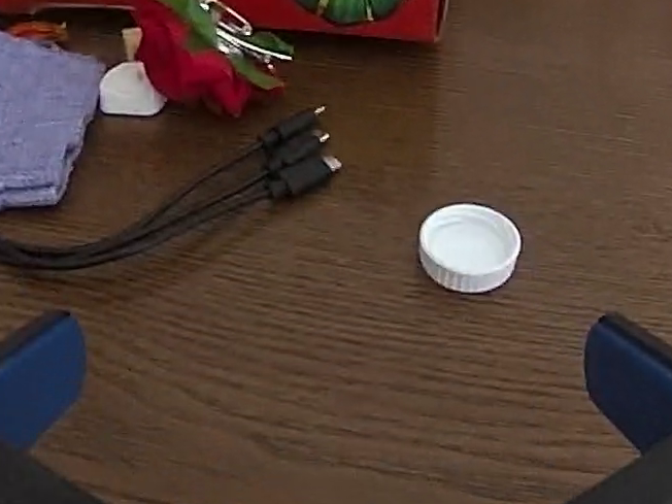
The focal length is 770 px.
Should the red flower be moved right or left so that it lands in the horizontal middle of the photo?
right
Quick check: is the white cap @ column 468, row 243 too wide for fingers that open to 0.5 in? (Y/N)
Y
To put the white cap @ column 468, row 243 where the red flower is, should it go right or left in the photo?
left
On the screen, to get to the white cap @ column 468, row 243, which vertical direction does the red flower need to take?
down
